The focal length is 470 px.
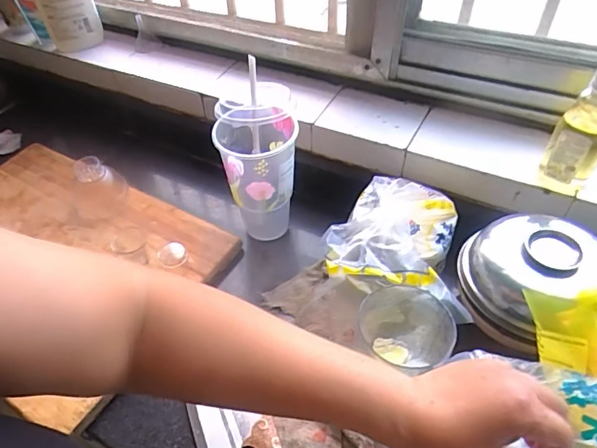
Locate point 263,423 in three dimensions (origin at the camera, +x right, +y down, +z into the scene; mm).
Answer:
(-39, 214, 498)

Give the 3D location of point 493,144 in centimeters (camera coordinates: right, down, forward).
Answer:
(27.5, -11.3, 68.6)

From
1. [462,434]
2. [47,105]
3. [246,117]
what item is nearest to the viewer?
[462,434]

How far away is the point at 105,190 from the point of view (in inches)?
28.95

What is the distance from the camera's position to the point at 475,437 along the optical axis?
1.012ft

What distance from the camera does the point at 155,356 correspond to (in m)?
0.297

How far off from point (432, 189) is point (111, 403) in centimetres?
47.8

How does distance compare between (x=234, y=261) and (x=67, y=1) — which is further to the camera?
(x=67, y=1)

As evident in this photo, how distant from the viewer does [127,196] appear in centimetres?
73.3

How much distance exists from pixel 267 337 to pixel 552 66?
20.70 inches

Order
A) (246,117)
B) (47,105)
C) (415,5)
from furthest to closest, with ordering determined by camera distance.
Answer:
(47,105) → (415,5) → (246,117)

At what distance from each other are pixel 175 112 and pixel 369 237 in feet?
1.489

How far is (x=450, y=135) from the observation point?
2.351 ft

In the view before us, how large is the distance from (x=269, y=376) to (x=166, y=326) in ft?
0.251

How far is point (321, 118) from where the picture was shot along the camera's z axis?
2.290 feet

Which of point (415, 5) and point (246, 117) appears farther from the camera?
point (415, 5)

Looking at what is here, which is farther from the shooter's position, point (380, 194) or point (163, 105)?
point (163, 105)

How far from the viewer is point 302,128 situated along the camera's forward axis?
0.686 meters

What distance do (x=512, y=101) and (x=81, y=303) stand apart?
0.607 metres

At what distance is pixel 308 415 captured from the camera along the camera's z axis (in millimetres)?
323

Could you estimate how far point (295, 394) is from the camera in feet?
1.023

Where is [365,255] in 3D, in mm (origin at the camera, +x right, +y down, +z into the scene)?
(71, 34, 512)

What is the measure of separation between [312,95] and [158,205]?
0.297m
